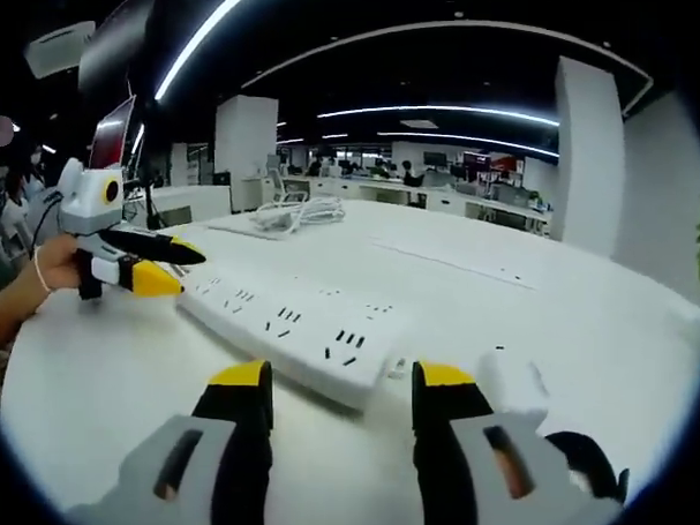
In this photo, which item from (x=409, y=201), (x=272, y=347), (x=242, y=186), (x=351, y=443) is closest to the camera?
(x=351, y=443)

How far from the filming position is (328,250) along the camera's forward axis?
0.375 m

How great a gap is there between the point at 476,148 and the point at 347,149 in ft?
9.559

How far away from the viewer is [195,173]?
4298 mm

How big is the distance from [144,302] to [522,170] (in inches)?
225.71

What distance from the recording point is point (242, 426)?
7.3 centimetres

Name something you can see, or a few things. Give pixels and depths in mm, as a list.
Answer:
- small white charger (511, 384): 88 mm
- power strip (298, 322): 149 mm

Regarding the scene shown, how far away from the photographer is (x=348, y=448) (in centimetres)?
9.4

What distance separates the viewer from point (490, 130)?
388.1 cm

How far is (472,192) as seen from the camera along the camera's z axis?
2637mm

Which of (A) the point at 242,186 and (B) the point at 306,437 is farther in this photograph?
(A) the point at 242,186

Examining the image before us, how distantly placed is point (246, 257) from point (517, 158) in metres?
5.629

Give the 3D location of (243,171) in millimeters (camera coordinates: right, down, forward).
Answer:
(-2010, -1736, 4080)

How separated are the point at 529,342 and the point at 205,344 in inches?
10.73

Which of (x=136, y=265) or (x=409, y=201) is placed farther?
(x=409, y=201)

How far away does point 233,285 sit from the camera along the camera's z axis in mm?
183

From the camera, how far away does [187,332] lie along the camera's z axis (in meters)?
0.161

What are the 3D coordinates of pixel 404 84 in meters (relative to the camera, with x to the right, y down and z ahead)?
(0.980, -3.115, 3.360)
